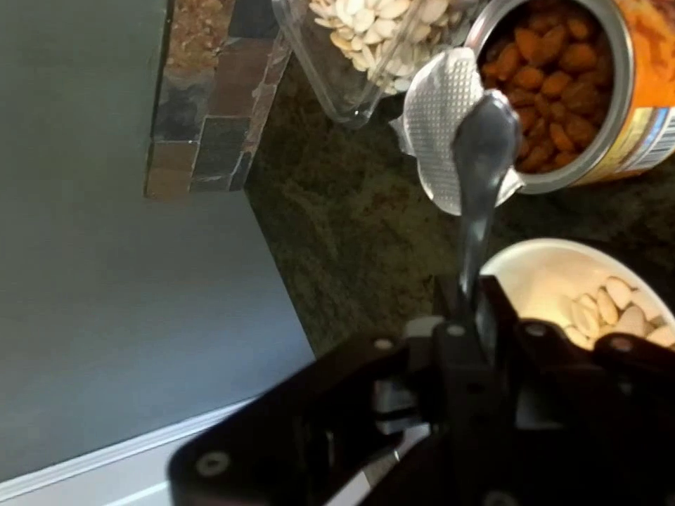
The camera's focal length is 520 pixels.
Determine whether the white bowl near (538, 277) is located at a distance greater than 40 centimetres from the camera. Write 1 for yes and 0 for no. 0
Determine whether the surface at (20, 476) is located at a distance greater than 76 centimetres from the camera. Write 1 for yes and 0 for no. 1
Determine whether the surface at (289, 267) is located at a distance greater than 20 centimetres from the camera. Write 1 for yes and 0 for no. 1
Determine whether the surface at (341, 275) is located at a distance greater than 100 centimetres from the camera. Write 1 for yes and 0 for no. 0
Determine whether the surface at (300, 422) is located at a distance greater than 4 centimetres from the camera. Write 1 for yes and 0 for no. 1
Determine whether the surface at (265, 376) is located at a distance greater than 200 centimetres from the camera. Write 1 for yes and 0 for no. 0
